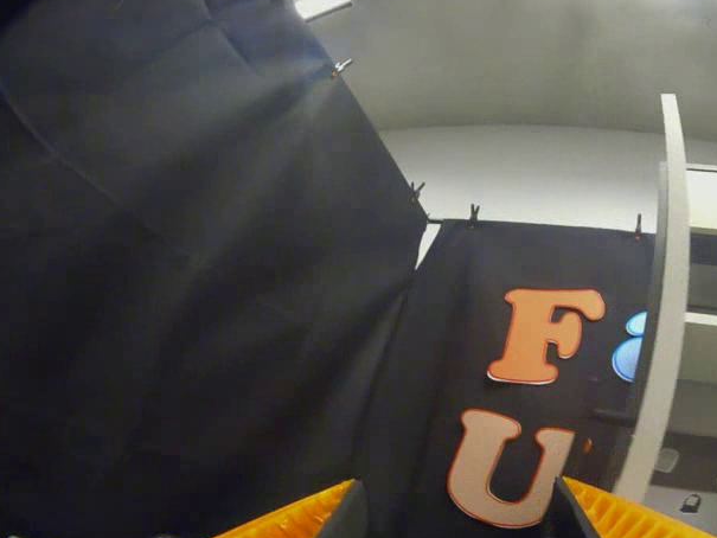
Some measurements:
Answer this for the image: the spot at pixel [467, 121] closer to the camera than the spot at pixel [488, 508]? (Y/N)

N

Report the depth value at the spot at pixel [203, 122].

About 56 cm from the camera.

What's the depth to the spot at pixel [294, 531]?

Somewhere near 10 cm.

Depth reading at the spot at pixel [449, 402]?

It's roughly 93 cm from the lens.

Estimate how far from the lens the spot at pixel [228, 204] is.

Somewhere near 63 cm.

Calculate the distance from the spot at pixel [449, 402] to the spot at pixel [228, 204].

I'd say 77 cm.

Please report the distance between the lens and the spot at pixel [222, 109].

It's about 59 cm away.

